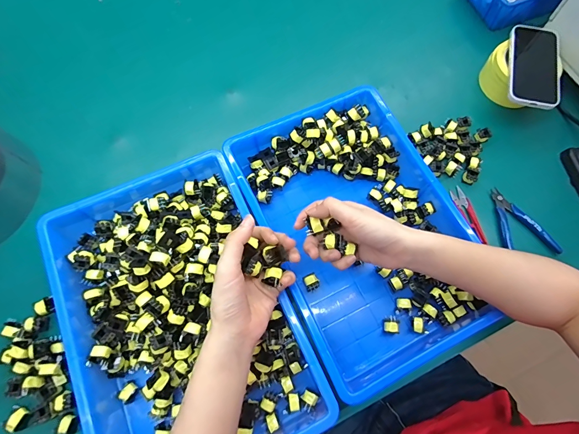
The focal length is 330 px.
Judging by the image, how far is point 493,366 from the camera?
3.439 ft

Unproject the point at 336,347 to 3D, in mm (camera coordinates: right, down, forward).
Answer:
(62, 167, 414)

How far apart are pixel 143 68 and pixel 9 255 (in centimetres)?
38.5

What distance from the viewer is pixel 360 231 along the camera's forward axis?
1.079 ft

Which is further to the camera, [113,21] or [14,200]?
[113,21]

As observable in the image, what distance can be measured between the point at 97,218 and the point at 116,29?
0.36 m

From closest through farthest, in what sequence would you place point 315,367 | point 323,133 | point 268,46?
1. point 315,367
2. point 323,133
3. point 268,46

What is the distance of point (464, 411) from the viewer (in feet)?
1.49

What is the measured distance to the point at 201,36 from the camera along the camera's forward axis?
23.82 inches

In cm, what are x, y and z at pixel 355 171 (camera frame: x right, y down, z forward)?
(9.9, -6.7, 47.3)

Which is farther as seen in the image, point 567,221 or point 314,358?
point 567,221

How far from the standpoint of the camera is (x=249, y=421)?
1.251ft

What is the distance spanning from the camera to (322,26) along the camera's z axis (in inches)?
24.26

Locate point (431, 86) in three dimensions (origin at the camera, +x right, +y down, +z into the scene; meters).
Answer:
(0.246, -0.225, 0.542)

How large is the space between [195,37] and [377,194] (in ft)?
1.42

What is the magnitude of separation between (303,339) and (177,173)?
0.29 m

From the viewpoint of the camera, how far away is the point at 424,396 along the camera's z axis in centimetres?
50.4

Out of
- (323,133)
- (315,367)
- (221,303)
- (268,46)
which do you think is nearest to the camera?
(221,303)

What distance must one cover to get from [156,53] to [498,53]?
1.881 ft

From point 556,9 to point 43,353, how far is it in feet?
2.82

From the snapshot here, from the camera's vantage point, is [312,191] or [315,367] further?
[312,191]

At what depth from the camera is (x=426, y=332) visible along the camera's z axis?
1.345 ft

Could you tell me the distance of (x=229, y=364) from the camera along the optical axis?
306 mm
